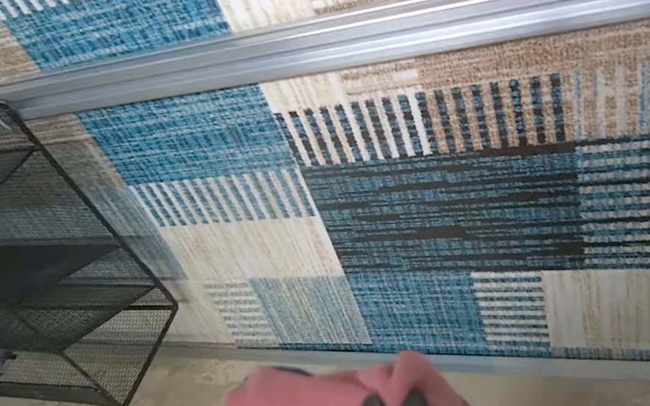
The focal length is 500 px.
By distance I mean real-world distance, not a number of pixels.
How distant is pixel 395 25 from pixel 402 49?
1.6 cm

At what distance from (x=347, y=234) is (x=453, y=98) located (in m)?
0.197

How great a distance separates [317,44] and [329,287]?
317 mm

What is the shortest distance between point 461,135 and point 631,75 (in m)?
0.136

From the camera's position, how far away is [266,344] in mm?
704

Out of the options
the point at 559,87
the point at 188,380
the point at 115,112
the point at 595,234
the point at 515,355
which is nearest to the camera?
the point at 559,87

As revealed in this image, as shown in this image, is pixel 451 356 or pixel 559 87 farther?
pixel 451 356

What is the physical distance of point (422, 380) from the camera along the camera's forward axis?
0.090 meters

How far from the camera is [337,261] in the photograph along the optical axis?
0.564 meters

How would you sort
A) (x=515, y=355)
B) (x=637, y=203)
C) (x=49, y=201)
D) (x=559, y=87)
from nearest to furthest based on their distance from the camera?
(x=559, y=87), (x=637, y=203), (x=515, y=355), (x=49, y=201)

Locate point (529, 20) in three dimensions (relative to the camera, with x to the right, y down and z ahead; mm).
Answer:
(128, -106, 287)

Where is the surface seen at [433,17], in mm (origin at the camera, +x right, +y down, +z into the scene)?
(71, -113, 308)

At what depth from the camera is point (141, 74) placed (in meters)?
0.411

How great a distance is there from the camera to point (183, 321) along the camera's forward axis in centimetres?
73.2

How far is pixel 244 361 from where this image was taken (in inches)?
26.93

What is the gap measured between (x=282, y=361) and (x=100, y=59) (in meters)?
0.395

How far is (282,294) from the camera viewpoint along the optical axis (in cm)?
63.1

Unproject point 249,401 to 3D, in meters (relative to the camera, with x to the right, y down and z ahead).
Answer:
(-0.014, 0.037, 0.110)

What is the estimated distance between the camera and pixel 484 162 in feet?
1.370

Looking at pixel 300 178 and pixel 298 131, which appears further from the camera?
pixel 300 178

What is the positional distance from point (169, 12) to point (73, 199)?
29.7 centimetres

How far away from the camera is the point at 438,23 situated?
12.30 inches

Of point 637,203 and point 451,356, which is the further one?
point 451,356
